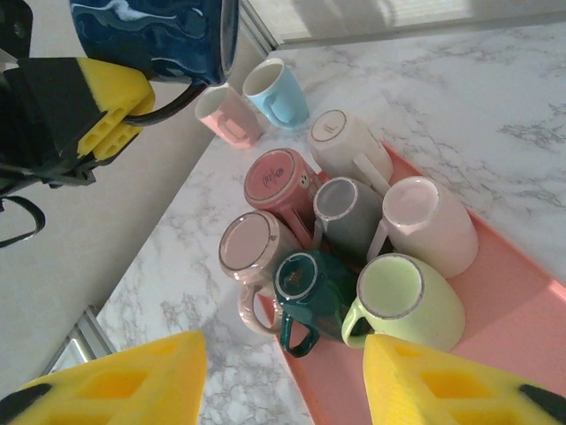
The off-center distance of the pink tray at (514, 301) from the gripper centerline is 8.4 inches to the right.
The TCP must translate sideways to align with the dark green mug at (315, 285), by 1.1 inches to the right.
Centering the tool tip on the yellow-green mug at (405, 300) calls for a sideways translation of 3.8 inches to the right.
The distance from the camera to the yellow-green mug at (405, 300) comes out to 10.9 inches.
The fingertips would come level with the dark green mug at (315, 285) after a forward move of 7.6 inches.
The along-axis distance from the fingertips to the pink tray works out to 7.5 inches.
